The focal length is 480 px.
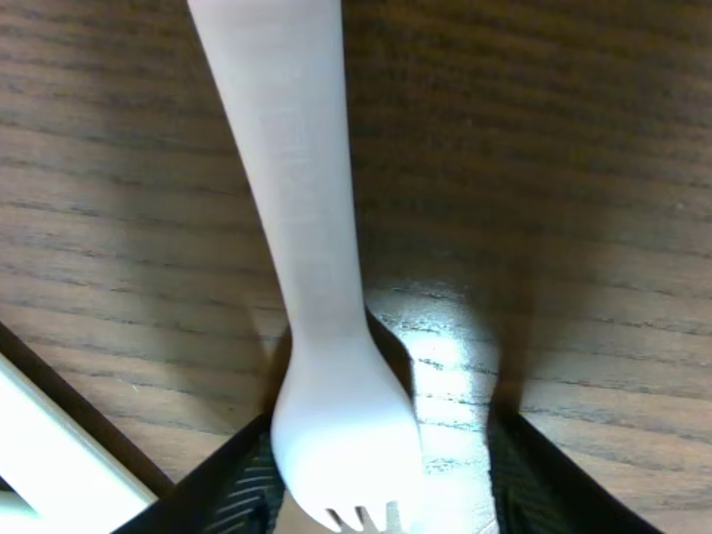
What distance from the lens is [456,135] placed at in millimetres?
67

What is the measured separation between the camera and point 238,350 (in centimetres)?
8.6

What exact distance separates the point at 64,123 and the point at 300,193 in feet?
0.110

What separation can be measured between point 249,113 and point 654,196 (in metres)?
0.060

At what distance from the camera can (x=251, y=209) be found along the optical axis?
73mm

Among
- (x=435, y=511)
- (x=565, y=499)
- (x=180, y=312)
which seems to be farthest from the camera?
(x=435, y=511)

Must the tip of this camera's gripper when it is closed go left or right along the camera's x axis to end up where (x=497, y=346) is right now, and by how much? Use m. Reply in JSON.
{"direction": "right", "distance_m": 0.021}

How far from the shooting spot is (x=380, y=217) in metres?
0.073

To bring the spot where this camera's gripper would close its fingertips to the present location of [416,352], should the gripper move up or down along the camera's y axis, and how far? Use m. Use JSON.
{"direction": "up", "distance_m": 0.019}

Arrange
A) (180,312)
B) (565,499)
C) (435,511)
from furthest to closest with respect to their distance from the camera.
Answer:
(435,511) > (180,312) > (565,499)

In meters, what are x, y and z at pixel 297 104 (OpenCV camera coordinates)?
(-0.007, -0.021, 0.062)

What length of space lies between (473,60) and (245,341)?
5.8 cm

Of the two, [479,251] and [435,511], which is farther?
[435,511]

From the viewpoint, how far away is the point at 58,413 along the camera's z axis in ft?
0.294

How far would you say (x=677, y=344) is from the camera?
0.083m

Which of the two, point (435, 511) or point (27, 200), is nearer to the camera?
point (27, 200)

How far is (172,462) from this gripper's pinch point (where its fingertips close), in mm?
42

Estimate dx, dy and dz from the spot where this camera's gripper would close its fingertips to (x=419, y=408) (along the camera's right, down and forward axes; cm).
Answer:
(0.8, -0.7, -0.4)

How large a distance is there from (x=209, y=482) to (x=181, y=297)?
0.030m

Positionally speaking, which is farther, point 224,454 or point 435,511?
point 435,511

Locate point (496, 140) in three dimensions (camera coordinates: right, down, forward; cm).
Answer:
(2.0, -1.8, 6.7)

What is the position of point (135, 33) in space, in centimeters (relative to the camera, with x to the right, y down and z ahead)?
(-2.8, -2.9, 6.2)

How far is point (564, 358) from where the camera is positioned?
0.085m

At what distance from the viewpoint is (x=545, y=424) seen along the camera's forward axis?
0.305ft

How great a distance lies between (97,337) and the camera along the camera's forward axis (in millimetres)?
85

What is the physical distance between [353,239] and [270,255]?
14 millimetres
